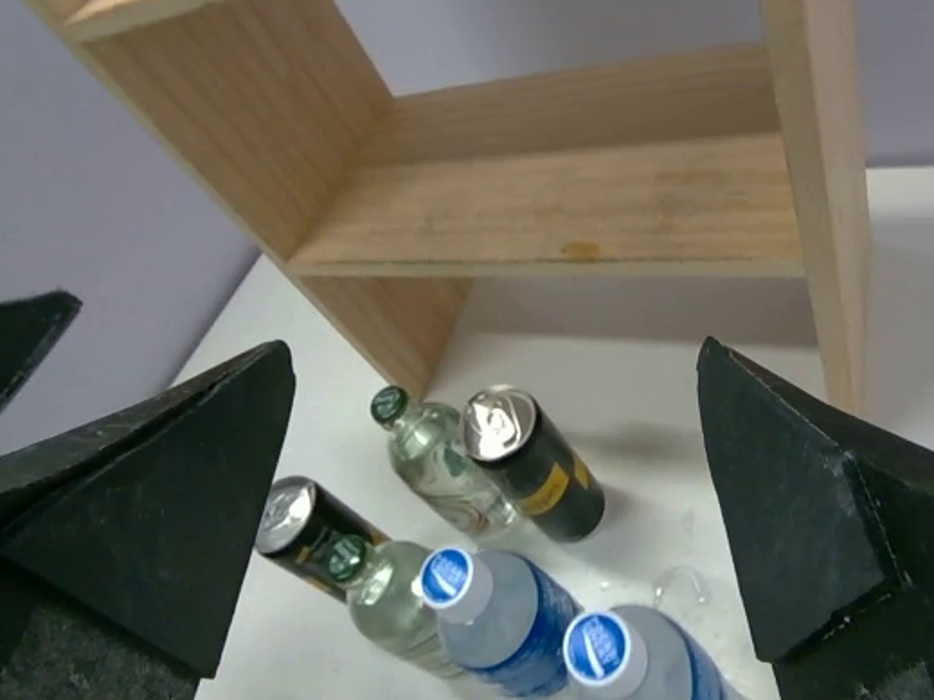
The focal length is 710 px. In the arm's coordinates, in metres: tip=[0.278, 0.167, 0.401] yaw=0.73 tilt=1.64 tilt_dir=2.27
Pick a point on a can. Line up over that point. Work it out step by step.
Can: pixel (511, 438)
Going straight down, the gripper lands: below the image
Error right in the image ≈ -0.108 m
Error up in the image ≈ 0.141 m
Image right, in the arm's axes = (cos(yaw), sin(yaw)) = (cos(0.73), sin(0.73)) = (0.745, 0.667)
Image up, in the arm's axes = (-sin(yaw), cos(yaw)) = (-0.667, 0.745)
Move = error right * image right + error up * image up = -0.108 * (0.745, 0.667) + 0.141 * (-0.667, 0.745) = (-0.175, 0.033) m
New position = tip + move = (0.278, 0.167) + (-0.175, 0.033) = (0.103, 0.200) m
Distance to move = sqrt((-0.175)^2 + 0.033^2) = 0.178 m
Lined up before the move (within 0.02 m)? 0.178 >= 0.02, so no
